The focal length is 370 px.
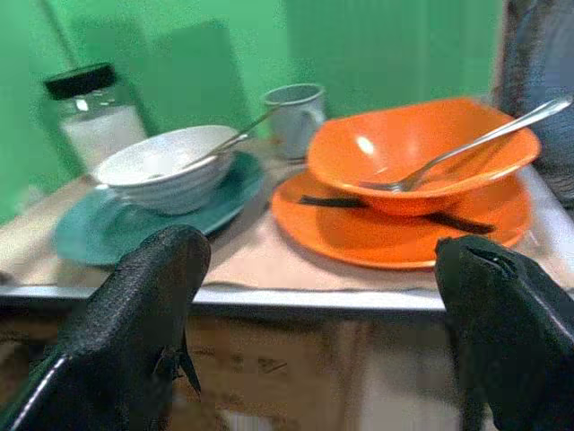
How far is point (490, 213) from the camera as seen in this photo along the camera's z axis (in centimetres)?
28.8

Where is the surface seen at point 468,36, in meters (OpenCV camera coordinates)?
(0.217, -0.217, 0.438)

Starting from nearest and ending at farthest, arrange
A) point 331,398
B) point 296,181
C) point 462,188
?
point 462,188, point 296,181, point 331,398

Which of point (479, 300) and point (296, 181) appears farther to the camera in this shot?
point (296, 181)

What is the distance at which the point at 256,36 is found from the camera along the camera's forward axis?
486 millimetres

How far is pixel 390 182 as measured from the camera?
0.36m

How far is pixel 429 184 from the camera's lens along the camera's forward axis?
342 millimetres

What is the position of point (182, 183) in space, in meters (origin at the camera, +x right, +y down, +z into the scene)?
(-0.099, -0.029, 0.335)

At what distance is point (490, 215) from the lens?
28.6 cm

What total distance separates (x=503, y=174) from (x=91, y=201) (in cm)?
40.9

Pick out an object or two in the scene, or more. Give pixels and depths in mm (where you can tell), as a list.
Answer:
- spoon [232,140]: 375 mm
- glass jar [94,111]
- dark utensil [452,219]: 294 mm
- grey-blue cup [296,118]: 431 mm
- white bowl [166,166]: 438 mm
- teal plate [89,236]: 377 mm

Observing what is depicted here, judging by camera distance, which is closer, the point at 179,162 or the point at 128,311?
the point at 128,311

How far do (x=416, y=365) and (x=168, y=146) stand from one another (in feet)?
2.52

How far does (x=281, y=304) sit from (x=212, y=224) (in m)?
0.12

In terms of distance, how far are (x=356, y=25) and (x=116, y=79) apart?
344 millimetres

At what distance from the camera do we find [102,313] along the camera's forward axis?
0.06 meters

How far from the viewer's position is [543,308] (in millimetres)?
63

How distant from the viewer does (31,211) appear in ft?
1.62
